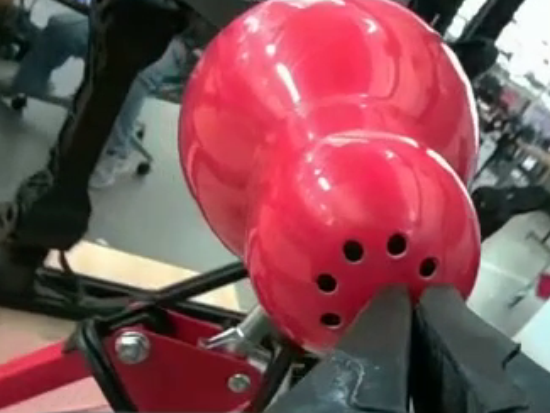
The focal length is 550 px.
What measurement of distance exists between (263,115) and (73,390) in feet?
2.01

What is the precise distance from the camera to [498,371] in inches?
2.54

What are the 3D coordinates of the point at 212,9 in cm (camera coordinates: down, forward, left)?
(-16.8, 48.3, 5.1)

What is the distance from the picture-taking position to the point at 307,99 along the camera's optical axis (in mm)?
133

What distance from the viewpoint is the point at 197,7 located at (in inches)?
19.56

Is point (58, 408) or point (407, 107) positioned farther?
point (58, 408)

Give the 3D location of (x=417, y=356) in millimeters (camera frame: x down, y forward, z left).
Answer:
(24, 86, -23)

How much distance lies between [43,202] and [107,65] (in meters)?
0.18

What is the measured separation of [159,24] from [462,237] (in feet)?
1.79

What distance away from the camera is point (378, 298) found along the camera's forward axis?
93 mm

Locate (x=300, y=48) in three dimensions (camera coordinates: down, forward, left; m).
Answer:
(-0.039, 0.136, -0.007)

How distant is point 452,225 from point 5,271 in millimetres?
710

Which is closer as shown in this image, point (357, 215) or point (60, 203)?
point (357, 215)

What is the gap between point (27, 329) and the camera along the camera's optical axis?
0.71 metres

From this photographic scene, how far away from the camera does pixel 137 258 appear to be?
93.5 centimetres

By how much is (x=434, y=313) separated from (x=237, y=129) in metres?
0.08

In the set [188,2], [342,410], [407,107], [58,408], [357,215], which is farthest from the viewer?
[58,408]

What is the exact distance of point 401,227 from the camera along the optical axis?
0.10 m

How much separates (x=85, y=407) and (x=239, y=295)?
368mm

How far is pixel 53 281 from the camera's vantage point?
0.77 m

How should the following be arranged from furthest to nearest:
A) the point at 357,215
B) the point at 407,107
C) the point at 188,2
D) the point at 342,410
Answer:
the point at 188,2 > the point at 407,107 > the point at 357,215 > the point at 342,410

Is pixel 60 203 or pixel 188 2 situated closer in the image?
pixel 188 2

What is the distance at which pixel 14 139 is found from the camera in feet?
8.45
